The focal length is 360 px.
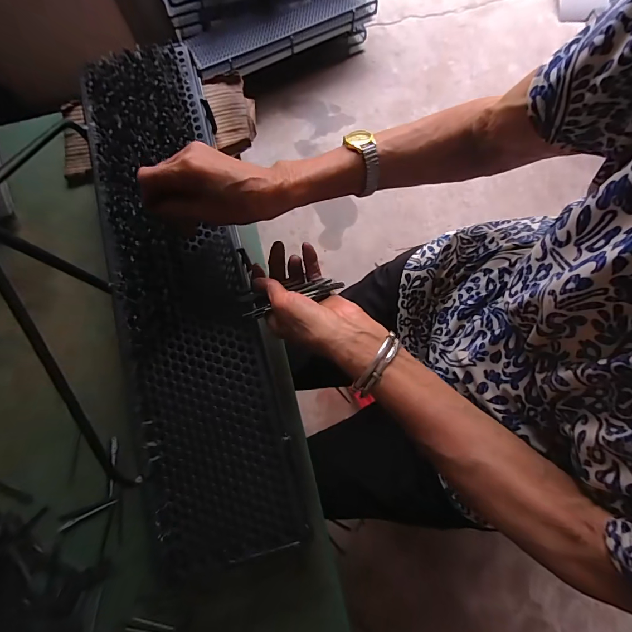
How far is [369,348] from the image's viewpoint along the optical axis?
293 millimetres

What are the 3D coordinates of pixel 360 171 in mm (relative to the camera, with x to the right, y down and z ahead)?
(44, -144, 356)

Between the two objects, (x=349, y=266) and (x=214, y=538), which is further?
(x=349, y=266)

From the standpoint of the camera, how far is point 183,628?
1.201 feet

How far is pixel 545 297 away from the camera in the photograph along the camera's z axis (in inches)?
9.85

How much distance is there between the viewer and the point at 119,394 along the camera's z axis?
0.45 meters

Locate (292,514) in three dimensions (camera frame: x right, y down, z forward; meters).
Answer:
(-0.022, 0.187, 0.335)

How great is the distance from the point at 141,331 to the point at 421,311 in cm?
33.1

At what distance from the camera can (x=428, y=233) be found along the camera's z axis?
1.16 meters

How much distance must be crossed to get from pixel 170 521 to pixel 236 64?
123.7cm

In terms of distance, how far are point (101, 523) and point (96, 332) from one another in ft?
0.74

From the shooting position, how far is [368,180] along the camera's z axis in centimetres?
36.9

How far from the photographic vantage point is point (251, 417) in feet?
1.16

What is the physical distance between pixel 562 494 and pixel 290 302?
0.26 m

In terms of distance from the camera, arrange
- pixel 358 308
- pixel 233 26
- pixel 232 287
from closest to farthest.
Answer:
pixel 358 308 → pixel 232 287 → pixel 233 26

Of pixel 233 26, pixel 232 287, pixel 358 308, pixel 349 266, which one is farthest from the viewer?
pixel 233 26

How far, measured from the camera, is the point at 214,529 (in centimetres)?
32.8

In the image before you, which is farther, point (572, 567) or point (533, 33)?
point (533, 33)

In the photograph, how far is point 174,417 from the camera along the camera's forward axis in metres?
0.35

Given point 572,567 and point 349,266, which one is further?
point 349,266

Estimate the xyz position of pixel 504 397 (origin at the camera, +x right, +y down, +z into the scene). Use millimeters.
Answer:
(182, 79, 346)

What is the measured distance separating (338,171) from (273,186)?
0.07 metres

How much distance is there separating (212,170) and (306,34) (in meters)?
1.12
